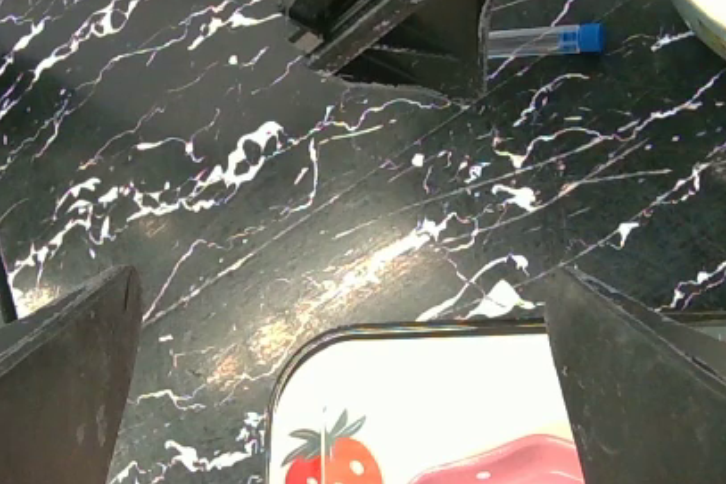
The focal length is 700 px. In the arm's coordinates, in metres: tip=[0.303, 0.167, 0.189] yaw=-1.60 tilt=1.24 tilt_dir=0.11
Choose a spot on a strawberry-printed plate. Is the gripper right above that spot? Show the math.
Strawberry-printed plate: pixel (427, 483)
Going straight down, the gripper lands at: (490, 359)
Gap right in the picture: about -0.027 m
Gap up in the picture: about -0.049 m
Picture right, in the arm's axes = (cos(yaw), sin(yaw)) = (cos(-1.60), sin(-1.60)) = (-0.029, -1.000)
Picture up, in the arm's axes = (-sin(yaw), cos(yaw)) = (1.000, -0.029)
Move = gap right * picture right + gap up * picture up = -0.027 * (-0.029, -1.000) + (-0.049) * (1.000, -0.029) = (-0.048, 0.028) m
Goal = tip + move = (0.303, 0.167) + (-0.048, 0.028) = (0.255, 0.195) m
Distance to move = sqrt((-0.048)^2 + 0.028^2) = 0.056 m
Lined up (within 0.02 m)? 0.056 >= 0.02, so no
